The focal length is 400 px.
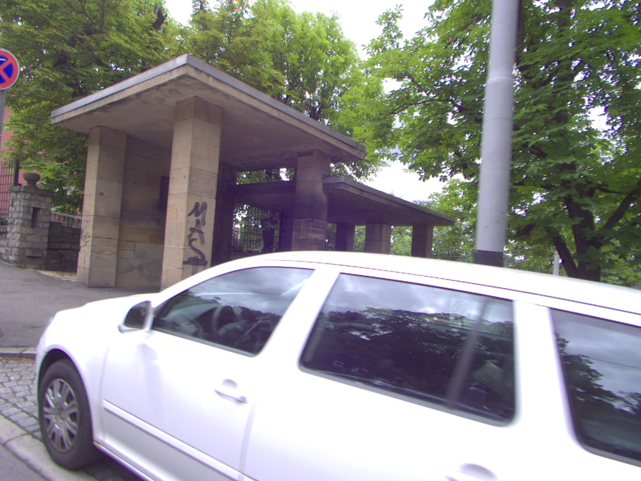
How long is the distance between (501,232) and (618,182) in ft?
30.9

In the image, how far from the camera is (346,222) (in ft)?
46.6

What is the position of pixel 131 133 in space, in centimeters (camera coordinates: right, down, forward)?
(-375, -204, 789)

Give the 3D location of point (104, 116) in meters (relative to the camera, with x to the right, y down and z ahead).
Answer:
(-3.78, -2.09, 6.98)

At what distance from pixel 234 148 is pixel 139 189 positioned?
2188 millimetres

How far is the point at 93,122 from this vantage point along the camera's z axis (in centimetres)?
737

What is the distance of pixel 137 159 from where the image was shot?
8411 millimetres

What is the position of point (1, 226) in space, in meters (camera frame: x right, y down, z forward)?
(-7.74, -0.33, 9.59)

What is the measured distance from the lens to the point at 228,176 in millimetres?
10066

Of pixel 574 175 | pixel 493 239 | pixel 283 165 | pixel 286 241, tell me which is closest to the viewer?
pixel 493 239

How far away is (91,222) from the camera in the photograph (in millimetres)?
7563

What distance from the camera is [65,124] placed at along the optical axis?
301 inches

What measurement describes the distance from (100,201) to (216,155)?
3122 mm

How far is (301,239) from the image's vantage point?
26.7 ft

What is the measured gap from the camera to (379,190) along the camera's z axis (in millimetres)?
8949

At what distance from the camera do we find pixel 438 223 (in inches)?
493

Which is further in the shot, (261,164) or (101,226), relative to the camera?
(261,164)

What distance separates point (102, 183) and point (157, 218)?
55.4 inches

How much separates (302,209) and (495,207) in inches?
202

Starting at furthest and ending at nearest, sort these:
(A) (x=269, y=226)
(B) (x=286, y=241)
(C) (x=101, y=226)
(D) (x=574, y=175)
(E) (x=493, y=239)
1. (A) (x=269, y=226)
2. (B) (x=286, y=241)
3. (C) (x=101, y=226)
4. (D) (x=574, y=175)
5. (E) (x=493, y=239)

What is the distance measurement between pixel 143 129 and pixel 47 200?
3805 millimetres

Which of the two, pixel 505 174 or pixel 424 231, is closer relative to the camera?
pixel 505 174
